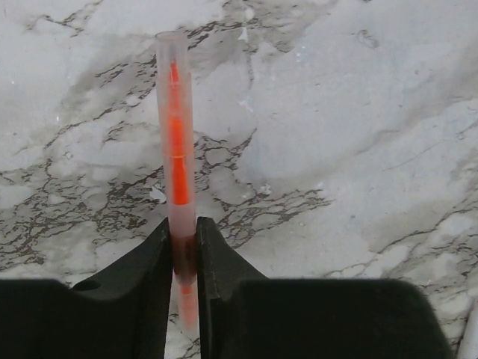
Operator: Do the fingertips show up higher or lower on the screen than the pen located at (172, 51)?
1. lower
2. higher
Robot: 1
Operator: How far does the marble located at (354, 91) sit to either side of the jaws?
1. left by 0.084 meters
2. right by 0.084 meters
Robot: 2
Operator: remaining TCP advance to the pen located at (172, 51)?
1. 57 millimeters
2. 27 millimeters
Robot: 1
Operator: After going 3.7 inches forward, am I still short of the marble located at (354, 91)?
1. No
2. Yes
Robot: 1
